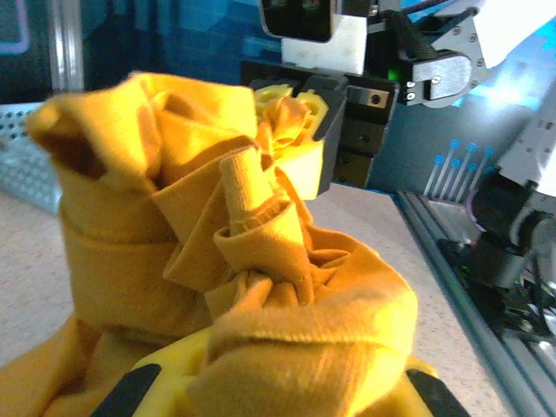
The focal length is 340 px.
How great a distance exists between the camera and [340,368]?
0.051 m

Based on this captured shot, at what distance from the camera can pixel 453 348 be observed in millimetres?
338

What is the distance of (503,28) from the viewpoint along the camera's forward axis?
0.273 m

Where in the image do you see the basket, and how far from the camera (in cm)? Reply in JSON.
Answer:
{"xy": [26, 165], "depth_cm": 38.6}

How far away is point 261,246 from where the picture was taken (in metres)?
0.074

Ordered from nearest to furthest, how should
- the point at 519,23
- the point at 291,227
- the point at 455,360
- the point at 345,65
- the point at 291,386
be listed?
1. the point at 291,386
2. the point at 291,227
3. the point at 345,65
4. the point at 519,23
5. the point at 455,360

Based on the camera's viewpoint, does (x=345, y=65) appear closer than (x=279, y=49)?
Yes

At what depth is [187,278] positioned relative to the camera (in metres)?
0.096

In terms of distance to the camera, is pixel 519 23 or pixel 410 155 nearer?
pixel 519 23

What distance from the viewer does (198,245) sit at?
0.091 meters

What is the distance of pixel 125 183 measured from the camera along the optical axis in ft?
0.303

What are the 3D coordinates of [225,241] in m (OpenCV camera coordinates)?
(-0.012, 0.008, 0.078)

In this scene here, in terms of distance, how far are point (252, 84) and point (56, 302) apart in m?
0.255

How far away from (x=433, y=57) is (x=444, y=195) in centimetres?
55.0

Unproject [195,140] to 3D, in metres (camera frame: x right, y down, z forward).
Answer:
(-0.024, -0.020, 0.099)

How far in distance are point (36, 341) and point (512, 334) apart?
1.512 feet

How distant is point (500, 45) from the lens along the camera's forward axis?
278 millimetres

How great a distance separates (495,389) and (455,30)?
1.019 feet
